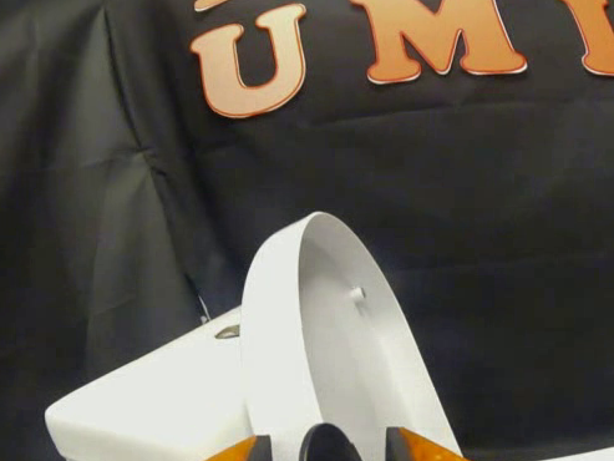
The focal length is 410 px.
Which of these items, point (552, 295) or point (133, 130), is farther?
point (133, 130)

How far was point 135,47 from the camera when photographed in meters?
1.19

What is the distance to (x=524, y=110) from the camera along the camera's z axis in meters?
0.91

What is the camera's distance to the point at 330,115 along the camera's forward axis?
3.509 ft

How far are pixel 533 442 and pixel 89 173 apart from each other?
1735 millimetres

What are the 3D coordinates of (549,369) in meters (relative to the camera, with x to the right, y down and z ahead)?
(0.705, 0.445, 0.966)

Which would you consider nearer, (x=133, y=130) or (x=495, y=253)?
(x=495, y=253)

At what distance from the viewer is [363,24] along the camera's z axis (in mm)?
995

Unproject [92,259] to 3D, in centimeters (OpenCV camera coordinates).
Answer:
(-64.7, 8.4, 111.0)

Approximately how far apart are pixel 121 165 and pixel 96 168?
0.09m

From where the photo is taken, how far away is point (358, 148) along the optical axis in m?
1.06

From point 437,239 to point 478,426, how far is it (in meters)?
0.71

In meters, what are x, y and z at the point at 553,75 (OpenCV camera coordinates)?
(0.635, -0.495, 0.865)

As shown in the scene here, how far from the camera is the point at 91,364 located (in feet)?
3.40

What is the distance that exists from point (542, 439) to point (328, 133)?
1.28m

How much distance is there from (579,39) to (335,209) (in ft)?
3.00

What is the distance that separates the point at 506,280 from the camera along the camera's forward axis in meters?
0.98

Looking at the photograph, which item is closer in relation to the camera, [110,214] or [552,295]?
[552,295]

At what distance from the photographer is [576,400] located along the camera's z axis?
3.103 ft

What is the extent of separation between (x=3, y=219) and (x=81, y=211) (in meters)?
0.26

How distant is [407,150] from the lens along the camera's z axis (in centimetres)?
101.9
